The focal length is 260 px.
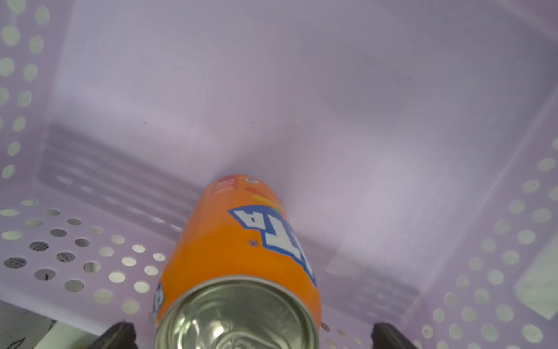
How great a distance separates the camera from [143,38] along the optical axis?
6.38 inches

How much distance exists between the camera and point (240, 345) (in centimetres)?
8.3

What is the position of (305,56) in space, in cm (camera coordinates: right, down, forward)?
(1.6, -7.1, 17.6)

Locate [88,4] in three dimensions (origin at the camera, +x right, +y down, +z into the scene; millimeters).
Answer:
(-119, -98, 156)

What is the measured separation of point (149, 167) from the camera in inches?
6.96

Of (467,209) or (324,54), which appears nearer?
(324,54)

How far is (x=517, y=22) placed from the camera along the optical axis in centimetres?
18.9

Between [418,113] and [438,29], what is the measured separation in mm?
49

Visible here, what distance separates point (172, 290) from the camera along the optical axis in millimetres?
81

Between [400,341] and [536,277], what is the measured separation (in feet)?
0.45

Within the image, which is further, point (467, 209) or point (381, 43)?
point (467, 209)

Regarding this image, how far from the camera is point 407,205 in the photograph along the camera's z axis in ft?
0.68

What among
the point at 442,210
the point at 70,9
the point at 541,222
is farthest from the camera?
the point at 442,210

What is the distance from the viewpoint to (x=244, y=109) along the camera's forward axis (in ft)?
0.58

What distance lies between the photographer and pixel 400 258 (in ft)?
0.71

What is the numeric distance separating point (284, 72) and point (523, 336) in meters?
0.20

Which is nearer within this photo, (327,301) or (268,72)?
(268,72)

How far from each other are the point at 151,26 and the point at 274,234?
14.8 cm

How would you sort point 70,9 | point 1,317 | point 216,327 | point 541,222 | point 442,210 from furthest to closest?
point 442,210 → point 541,222 → point 70,9 → point 1,317 → point 216,327

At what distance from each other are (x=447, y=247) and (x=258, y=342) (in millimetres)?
193

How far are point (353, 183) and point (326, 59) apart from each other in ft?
0.27

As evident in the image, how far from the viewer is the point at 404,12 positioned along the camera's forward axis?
0.18m

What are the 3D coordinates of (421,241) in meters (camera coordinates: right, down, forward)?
(0.110, 0.050, 0.215)
